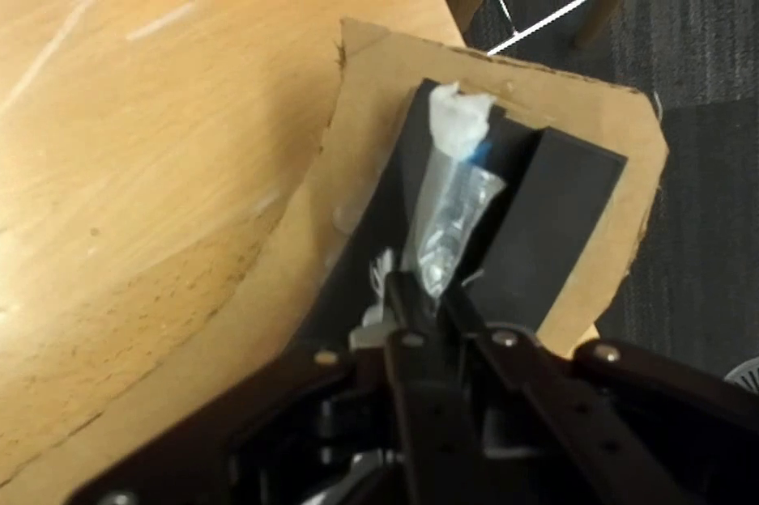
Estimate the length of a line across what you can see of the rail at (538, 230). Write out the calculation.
Real size ~ 3.0 cm
Endpoints: (504, 215), (581, 250)
Apparent size = sqrt((581 - 504)**2 + (250 - 215)**2) = 85 px
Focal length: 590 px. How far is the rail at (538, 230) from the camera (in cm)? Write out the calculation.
Distance = focal length * real size / apparent size = 590 * 3.0 / 85 = 20.8 cm
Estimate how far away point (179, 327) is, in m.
0.29
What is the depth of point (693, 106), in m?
1.13
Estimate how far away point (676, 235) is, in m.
1.18
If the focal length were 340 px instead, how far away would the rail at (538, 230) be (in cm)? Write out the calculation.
Distance = focal length * real size / apparent size = 340 * 3.0 / 85 = 12.0 cm
